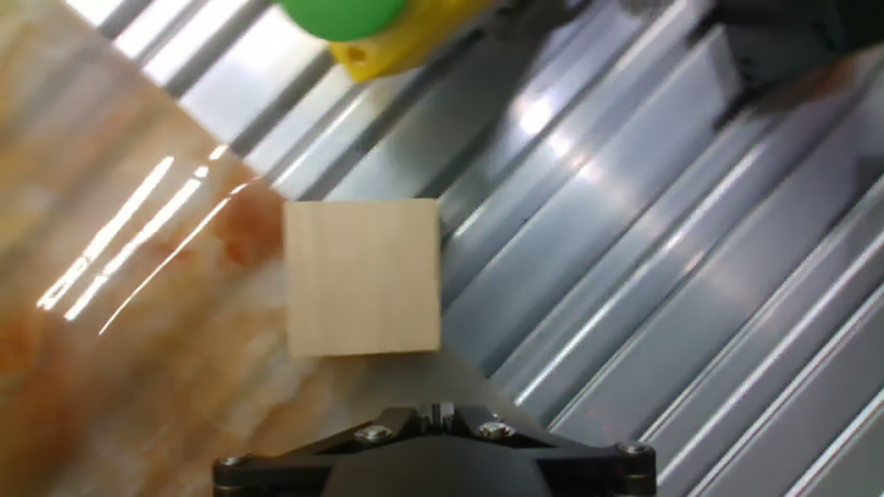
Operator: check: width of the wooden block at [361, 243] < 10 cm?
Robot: Yes
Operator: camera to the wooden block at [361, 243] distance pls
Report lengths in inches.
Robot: It's roughly 9.5 in from the lens.
